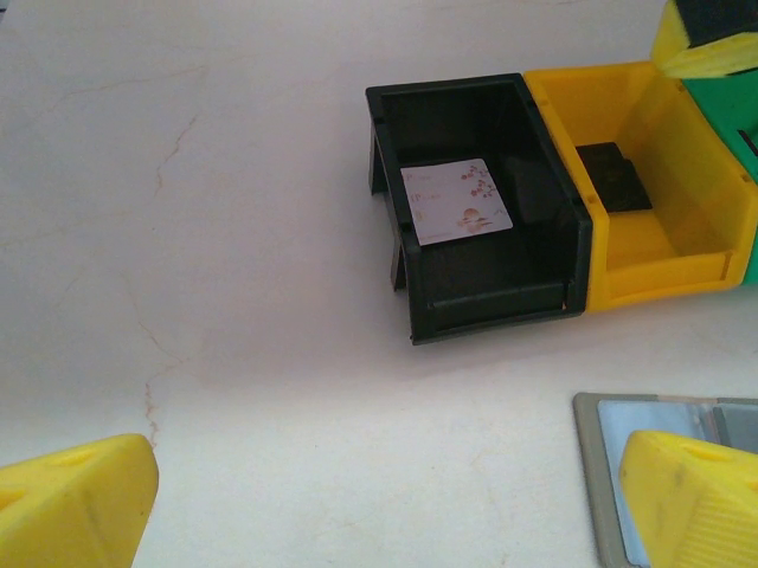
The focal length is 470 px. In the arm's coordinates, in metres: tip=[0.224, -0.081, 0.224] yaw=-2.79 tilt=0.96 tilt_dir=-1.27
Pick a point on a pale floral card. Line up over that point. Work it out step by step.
Pale floral card: at (456, 201)
Where the gripper would land: (365, 513)
Gap right in the image ≈ 0.070 m
Gap up in the image ≈ 0.225 m
Image right, in the arm's axes = (cos(yaw), sin(yaw)) = (cos(-2.79), sin(-2.79)) = (-0.939, -0.344)
Image up, in the arm's axes = (-sin(yaw), cos(yaw)) = (0.344, -0.939)
Move = gap right × image right + gap up × image up = 0.070 × (-0.939, -0.344) + 0.225 × (0.344, -0.939) = (0.012, -0.235) m
New position = tip + move = (0.224, -0.081) + (0.012, -0.235) = (0.236, -0.316) m
Length of the move = √(0.012² + (-0.235)²) = 0.235 m
Lined up to begin with (within 0.02 m)? 0.235 ≥ 0.02, so no
